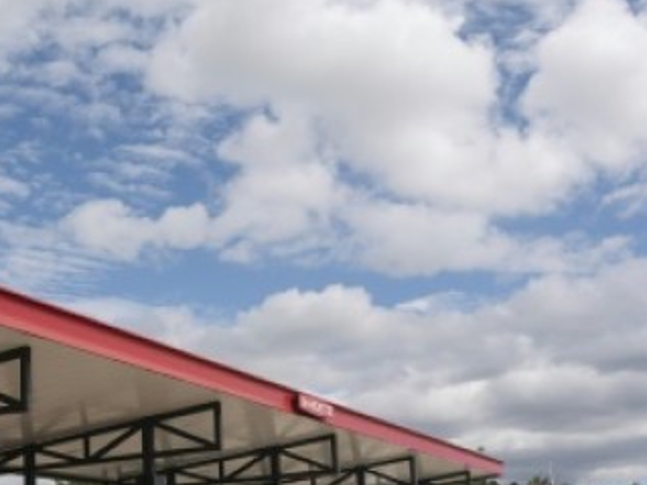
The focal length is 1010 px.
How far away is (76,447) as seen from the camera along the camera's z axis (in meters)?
27.5

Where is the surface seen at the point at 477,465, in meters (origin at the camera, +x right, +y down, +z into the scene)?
(5.16, 7.82, 36.62)

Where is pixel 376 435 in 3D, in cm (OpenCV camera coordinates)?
(133, 526, 2805)

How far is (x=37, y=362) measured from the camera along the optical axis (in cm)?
1727

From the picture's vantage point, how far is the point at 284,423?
2549 centimetres

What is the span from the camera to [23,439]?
25.4 metres

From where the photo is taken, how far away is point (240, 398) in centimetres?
2138

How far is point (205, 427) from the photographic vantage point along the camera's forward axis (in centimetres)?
2595

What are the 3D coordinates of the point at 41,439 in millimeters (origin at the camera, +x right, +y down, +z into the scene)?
(-7424, 5224, 25767)

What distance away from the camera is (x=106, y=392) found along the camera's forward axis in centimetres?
2038

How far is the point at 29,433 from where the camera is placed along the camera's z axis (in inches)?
964

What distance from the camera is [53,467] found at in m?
27.4
